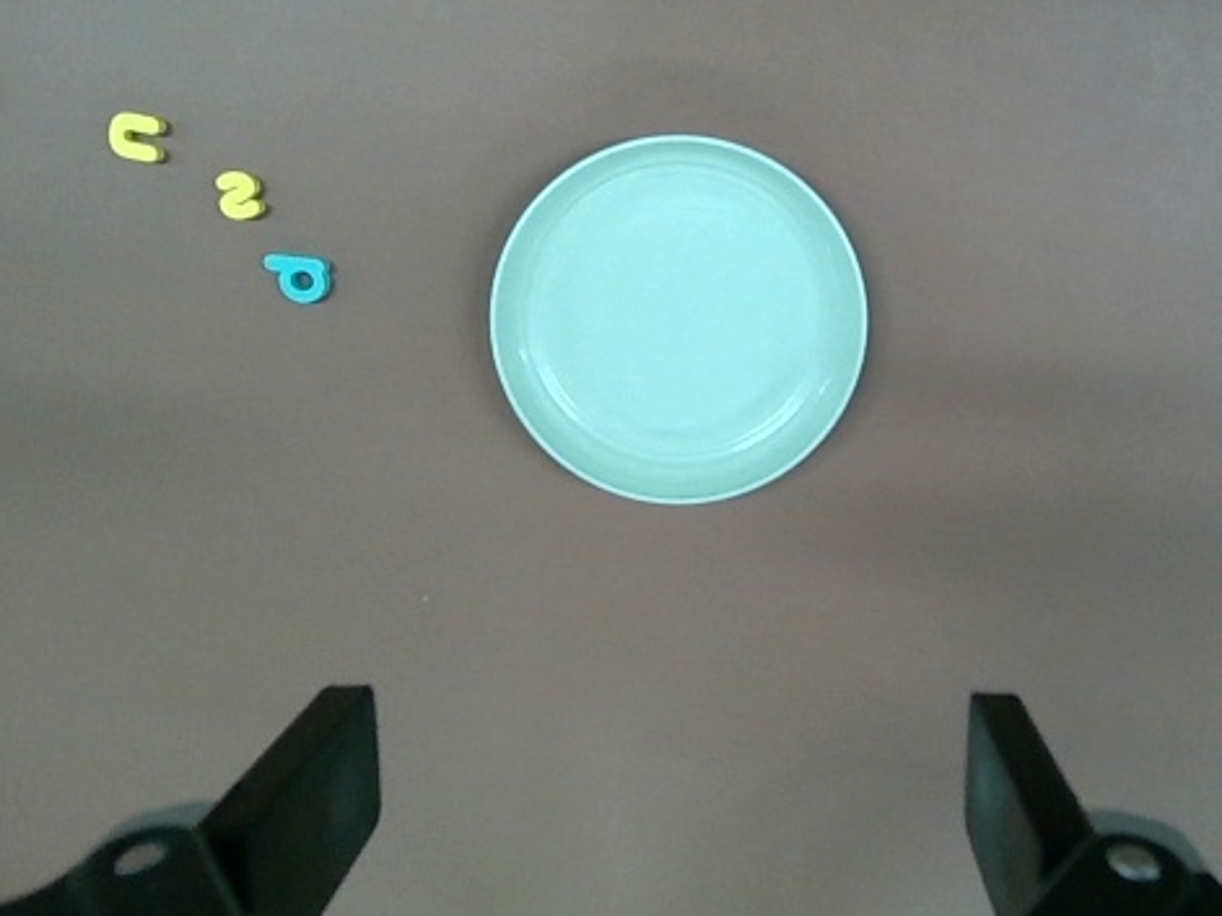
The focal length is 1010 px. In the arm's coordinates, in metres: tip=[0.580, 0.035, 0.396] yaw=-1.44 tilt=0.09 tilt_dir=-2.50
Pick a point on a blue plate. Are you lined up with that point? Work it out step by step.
Blue plate: pixel (681, 307)
Spot straight below the gripper: (688, 317)
Error right in the picture: about -0.004 m
Error up in the picture: about 0.006 m
Picture right, in the arm's axes = (cos(yaw), sin(yaw)) = (cos(-1.44), sin(-1.44)) = (0.130, -0.991)
Picture up, in the arm's axes = (-sin(yaw), cos(yaw)) = (0.991, 0.130)
Move = error right * picture right + error up * picture up = -0.004 * (0.130, -0.991) + 0.006 * (0.991, 0.130) = (0.005, 0.005) m
Goal = tip + move = (0.580, 0.035) + (0.005, 0.005) = (0.585, 0.040) m
Length of the move = sqrt(0.005^2 + 0.005^2) = 0.007 m
Lined up (within 0.02 m)? 0.007 < 0.02, so yes
